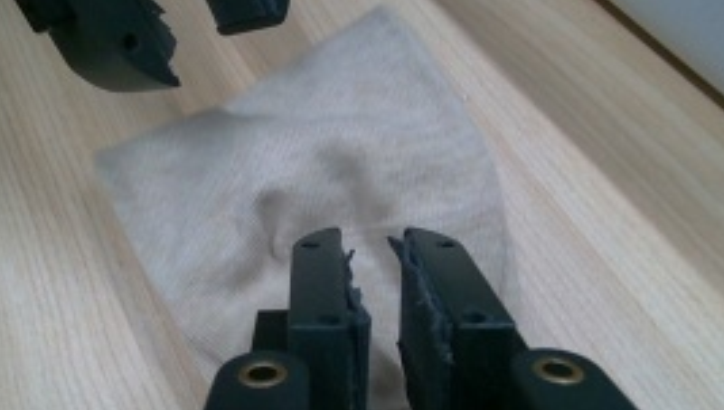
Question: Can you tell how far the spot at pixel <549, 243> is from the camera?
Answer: 15.4 centimetres

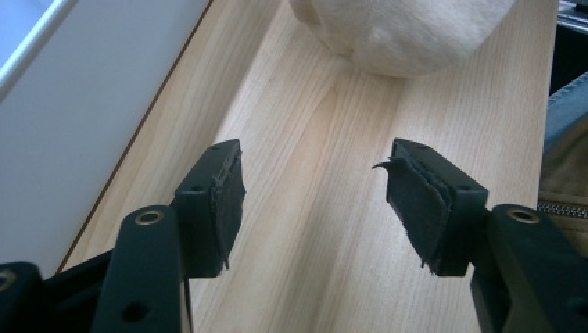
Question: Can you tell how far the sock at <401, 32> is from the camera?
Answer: 13.4 centimetres

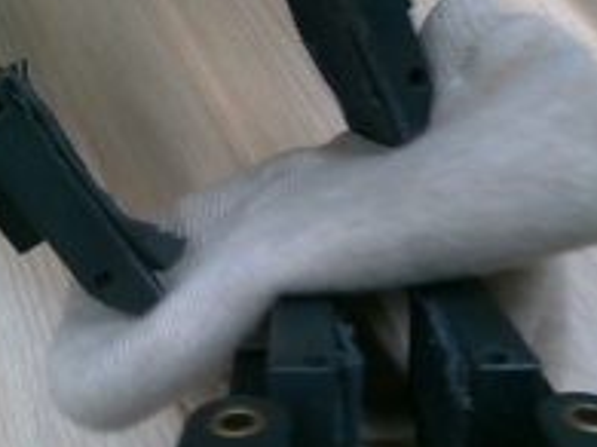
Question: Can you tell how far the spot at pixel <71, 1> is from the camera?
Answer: 17.7 centimetres

